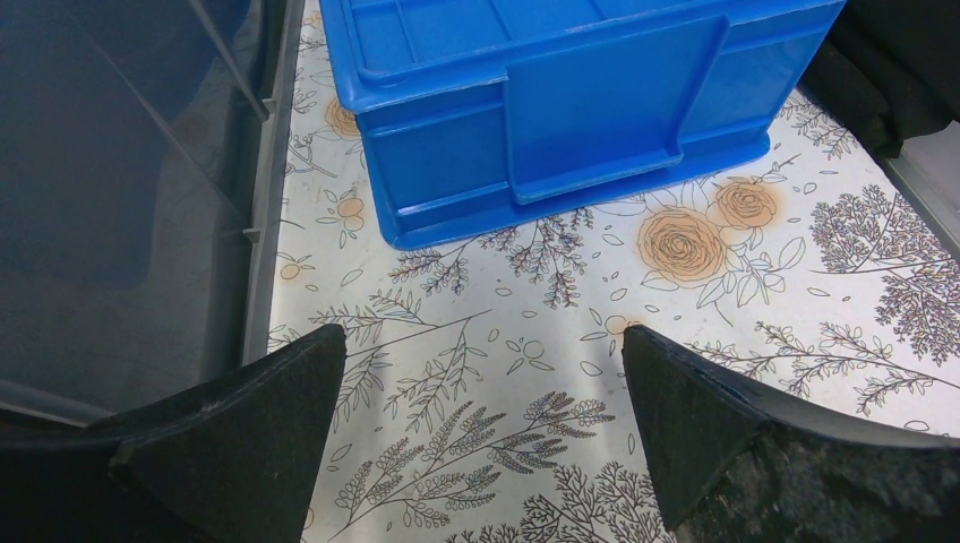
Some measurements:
Distance from the end of the fingers to the crate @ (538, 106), please. Report lengths in centimeters. Digits only.
=> 9.0
